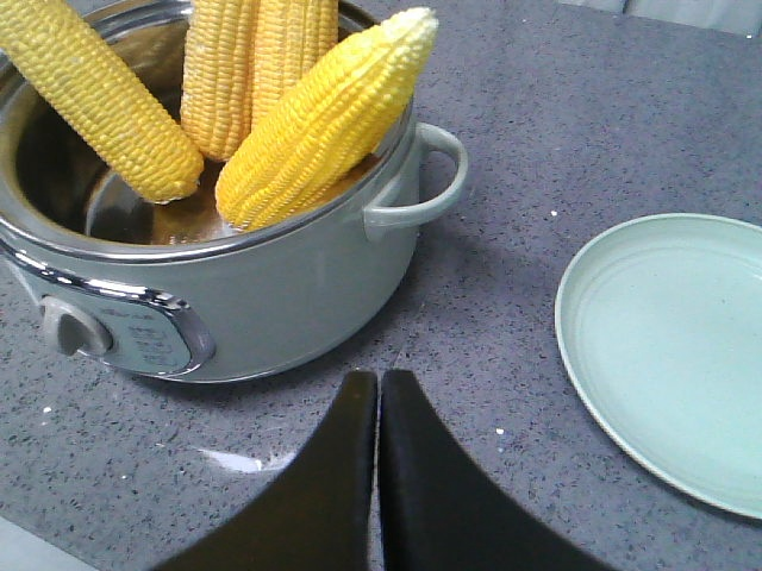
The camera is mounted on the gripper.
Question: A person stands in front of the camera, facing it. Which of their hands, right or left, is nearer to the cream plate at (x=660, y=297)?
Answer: left

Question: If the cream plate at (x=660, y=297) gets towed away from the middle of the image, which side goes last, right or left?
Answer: left

